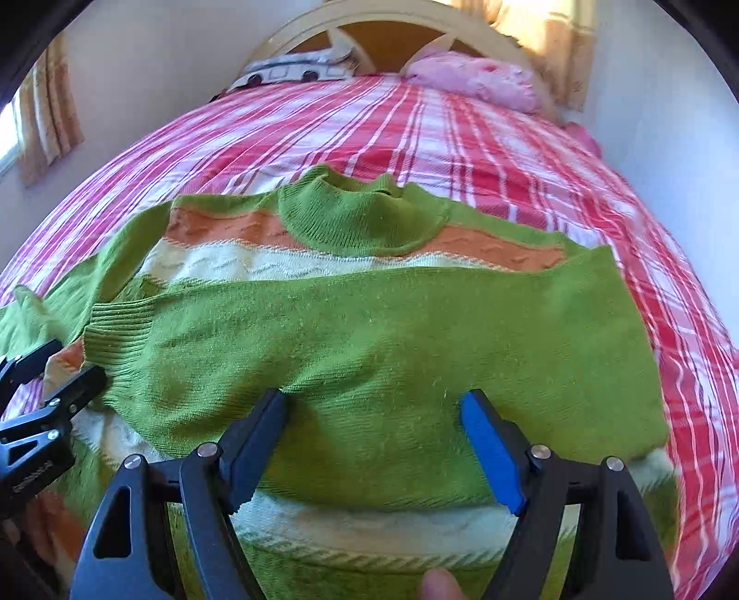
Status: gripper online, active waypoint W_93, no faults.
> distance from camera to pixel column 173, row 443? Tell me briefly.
Pixel column 173, row 443 is at a depth of 9.6 centimeters.
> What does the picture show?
A green sweater with orange and white stripes lies partly folded on a bed with a red, pink and white plaid cover, with black gripper jaws in front of it.
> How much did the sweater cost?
The photo can't tell me what the sweater cost.
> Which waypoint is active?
Waypoint W_93.
